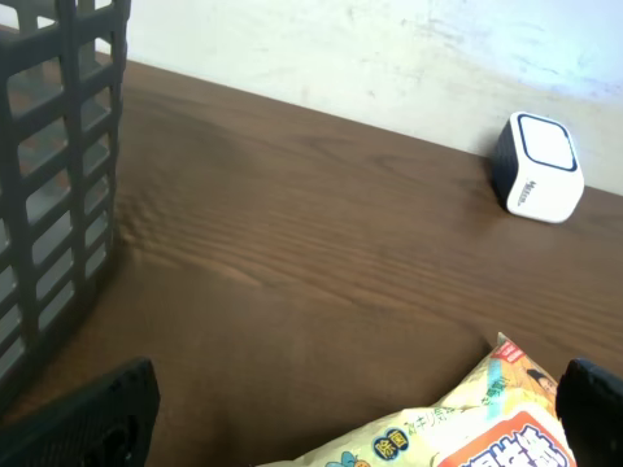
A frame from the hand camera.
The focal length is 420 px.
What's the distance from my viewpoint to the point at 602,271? 0.427 metres
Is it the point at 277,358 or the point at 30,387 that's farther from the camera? the point at 277,358
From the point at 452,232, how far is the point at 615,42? 0.330 metres
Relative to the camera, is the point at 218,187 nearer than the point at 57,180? no
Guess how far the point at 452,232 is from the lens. 0.422 metres
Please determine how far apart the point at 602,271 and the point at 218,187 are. 0.410 metres
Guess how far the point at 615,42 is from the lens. 0.476 metres
